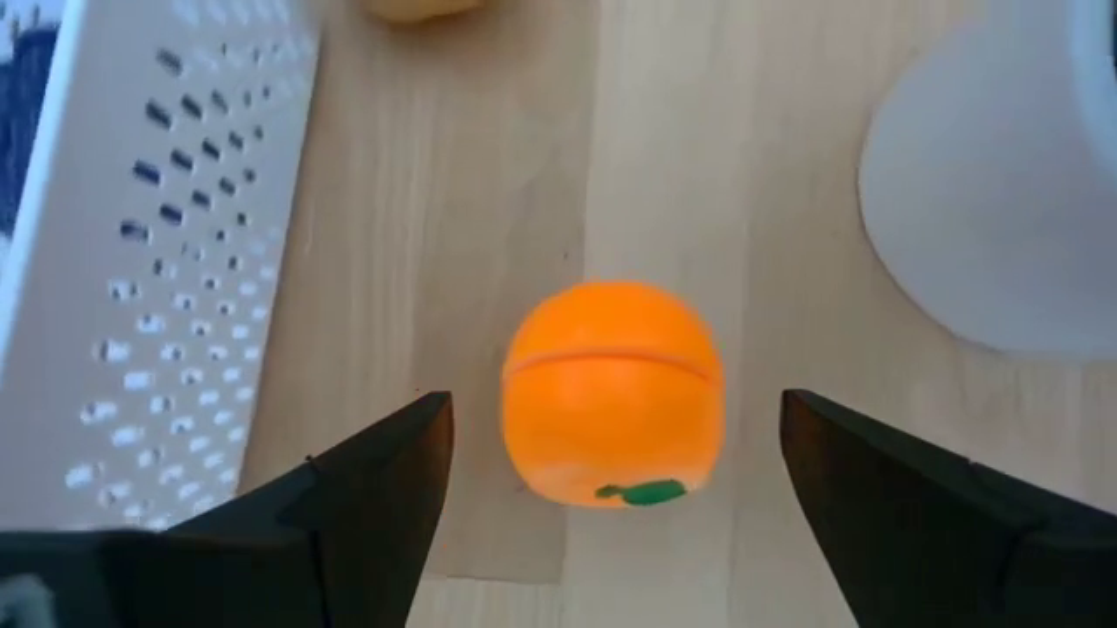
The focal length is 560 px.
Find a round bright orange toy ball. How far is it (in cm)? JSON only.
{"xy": [613, 393], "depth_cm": 11.5}
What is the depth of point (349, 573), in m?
0.065
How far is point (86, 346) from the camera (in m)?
0.092
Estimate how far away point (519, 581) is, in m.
0.155
